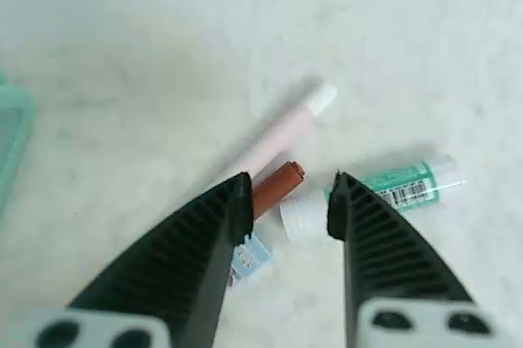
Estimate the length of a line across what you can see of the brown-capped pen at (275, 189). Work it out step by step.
Physical size: about 1.4 cm
Endpoints: (266, 177), (282, 199)
Size in the image = sqrt((282 - 266)^2 + (199 - 177)^2) = 27 px
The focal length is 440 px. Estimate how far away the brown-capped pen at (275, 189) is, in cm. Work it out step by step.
Distance = focal length * physical size / size in the image = 440 * 1.4 / 27 = 22.8 cm
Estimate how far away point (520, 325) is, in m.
0.218
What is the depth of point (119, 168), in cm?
23.2
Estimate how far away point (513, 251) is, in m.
0.223
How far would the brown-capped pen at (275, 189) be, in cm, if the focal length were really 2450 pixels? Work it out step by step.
Distance = focal length * physical size / size in the image = 2450 * 1.4 / 27 = 127.0 cm
